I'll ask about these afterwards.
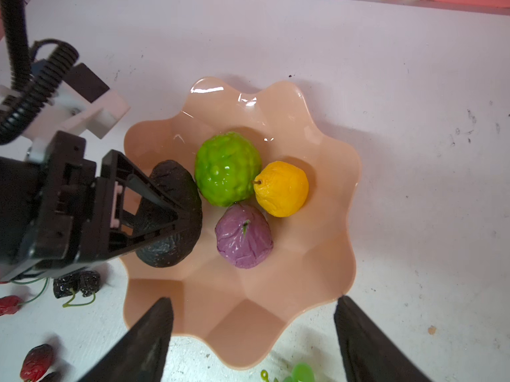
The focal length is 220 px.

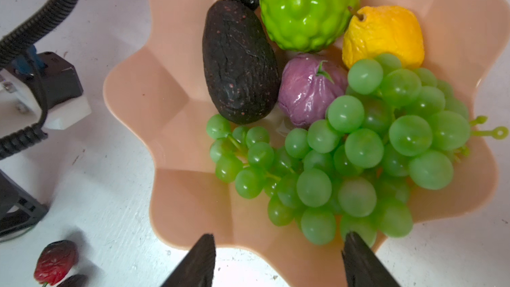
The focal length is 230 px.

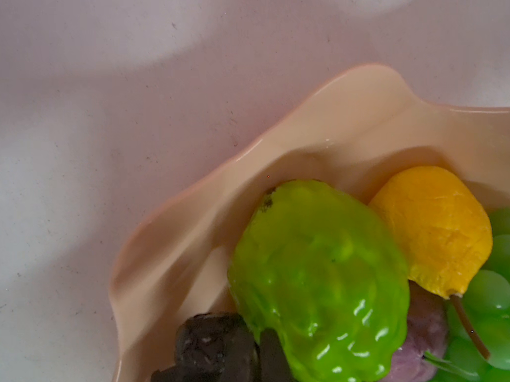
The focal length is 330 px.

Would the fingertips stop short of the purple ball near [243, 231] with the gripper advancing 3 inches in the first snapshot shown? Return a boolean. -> True
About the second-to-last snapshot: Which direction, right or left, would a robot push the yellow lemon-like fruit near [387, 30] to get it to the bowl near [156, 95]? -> left
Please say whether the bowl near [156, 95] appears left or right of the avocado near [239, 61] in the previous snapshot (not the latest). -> left
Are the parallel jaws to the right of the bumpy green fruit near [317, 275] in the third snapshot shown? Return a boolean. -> False
